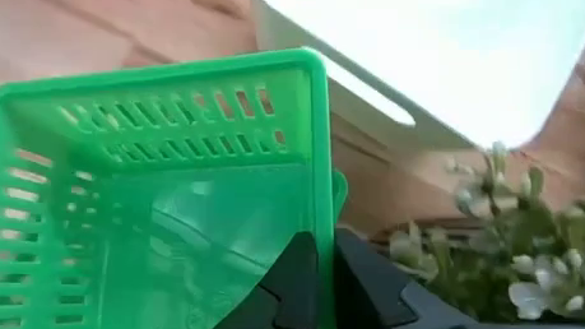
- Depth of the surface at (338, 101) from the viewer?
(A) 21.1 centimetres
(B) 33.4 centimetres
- A
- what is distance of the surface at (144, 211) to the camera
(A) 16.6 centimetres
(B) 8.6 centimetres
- A
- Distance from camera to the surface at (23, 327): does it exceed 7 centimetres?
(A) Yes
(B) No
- A
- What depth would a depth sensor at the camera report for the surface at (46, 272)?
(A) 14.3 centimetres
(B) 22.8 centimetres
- A
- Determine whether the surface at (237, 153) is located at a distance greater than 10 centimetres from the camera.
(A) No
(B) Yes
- B
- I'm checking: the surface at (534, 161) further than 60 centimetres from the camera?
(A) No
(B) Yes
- A
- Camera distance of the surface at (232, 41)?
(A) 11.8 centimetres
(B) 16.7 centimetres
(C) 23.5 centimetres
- C
